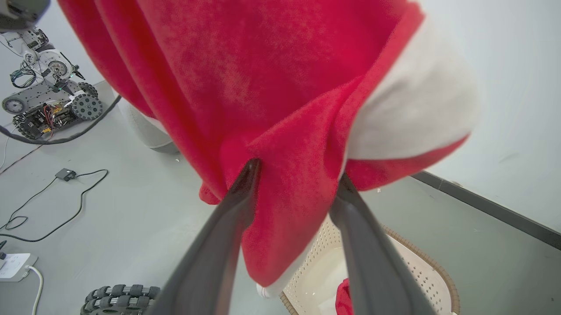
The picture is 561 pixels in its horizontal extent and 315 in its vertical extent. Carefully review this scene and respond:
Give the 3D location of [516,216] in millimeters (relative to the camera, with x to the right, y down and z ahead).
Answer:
(518, 136, 457)

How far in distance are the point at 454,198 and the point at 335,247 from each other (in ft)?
1.228

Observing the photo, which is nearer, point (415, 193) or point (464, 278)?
point (464, 278)

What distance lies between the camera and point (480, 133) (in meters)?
0.447

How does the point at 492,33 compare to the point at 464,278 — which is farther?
the point at 464,278

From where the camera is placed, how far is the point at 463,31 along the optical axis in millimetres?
387

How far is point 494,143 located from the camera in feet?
1.415

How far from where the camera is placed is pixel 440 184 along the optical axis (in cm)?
59.5

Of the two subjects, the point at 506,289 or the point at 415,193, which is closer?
the point at 506,289

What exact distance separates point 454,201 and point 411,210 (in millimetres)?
109

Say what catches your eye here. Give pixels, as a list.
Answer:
- garment (271,78)
- power strip (13,264)
- cream basket (420,271)

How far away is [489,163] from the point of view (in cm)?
45.7

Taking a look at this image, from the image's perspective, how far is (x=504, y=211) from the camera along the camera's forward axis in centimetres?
47.5

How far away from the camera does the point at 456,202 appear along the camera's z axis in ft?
1.889

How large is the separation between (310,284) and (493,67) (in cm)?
53.1

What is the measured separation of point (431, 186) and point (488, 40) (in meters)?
0.400

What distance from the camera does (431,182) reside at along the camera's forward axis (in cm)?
61.7

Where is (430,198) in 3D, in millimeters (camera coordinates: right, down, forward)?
(446, 129, 645)
